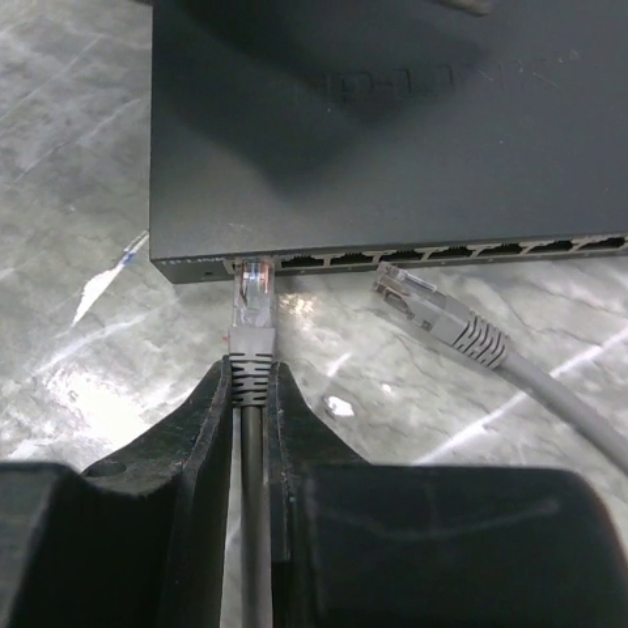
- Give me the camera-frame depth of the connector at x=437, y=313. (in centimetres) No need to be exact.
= 15
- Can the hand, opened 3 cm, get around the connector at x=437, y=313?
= Yes
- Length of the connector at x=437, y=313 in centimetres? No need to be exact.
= 4
